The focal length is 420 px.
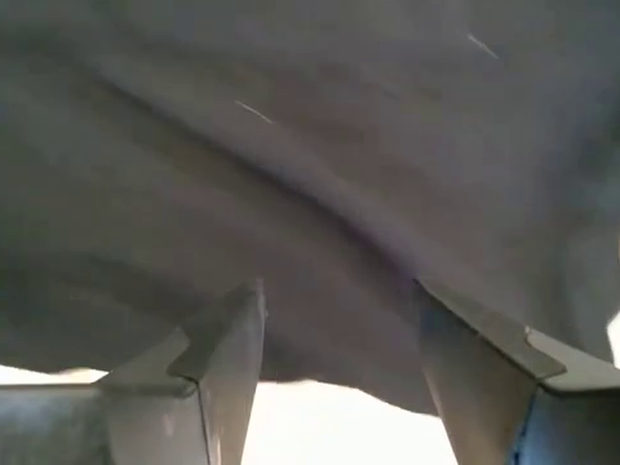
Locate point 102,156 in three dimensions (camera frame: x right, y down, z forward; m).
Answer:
(-0.076, -0.028, 0.151)

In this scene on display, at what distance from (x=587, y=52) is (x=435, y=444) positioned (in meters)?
0.224

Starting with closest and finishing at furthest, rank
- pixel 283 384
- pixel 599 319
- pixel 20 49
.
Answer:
pixel 20 49 → pixel 283 384 → pixel 599 319

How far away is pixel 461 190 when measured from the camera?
0.680ft

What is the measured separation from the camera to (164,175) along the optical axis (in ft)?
0.521

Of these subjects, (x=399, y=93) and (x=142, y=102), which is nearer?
(x=142, y=102)

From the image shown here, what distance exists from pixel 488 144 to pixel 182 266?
15.9cm

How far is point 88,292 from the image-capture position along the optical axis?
0.493 ft

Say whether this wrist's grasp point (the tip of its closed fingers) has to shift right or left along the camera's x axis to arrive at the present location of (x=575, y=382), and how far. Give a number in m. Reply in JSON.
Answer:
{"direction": "right", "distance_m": 0.030}

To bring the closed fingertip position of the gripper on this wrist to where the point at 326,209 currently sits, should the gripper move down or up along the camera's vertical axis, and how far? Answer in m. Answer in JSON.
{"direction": "up", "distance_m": 0.029}

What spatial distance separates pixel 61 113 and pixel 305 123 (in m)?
0.092

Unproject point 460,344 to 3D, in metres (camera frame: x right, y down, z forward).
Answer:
(0.029, 0.022, 0.082)

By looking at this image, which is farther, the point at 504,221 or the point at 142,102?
the point at 504,221

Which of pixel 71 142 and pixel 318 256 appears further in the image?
pixel 318 256

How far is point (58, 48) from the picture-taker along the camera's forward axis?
0.145 meters

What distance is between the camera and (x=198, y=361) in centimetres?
6.3

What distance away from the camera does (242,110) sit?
168 mm

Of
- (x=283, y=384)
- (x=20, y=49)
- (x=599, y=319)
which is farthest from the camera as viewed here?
(x=599, y=319)

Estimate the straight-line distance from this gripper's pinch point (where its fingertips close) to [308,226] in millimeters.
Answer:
74

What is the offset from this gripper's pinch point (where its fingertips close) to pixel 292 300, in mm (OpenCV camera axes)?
(-15, 10, 69)

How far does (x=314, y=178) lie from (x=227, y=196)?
0.038 meters

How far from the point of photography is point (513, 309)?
0.724ft

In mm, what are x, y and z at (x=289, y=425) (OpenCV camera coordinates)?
(-9, 83, 180)

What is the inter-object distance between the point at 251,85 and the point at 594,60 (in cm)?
19.7

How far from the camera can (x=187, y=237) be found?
162mm

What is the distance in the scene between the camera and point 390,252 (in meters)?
0.193
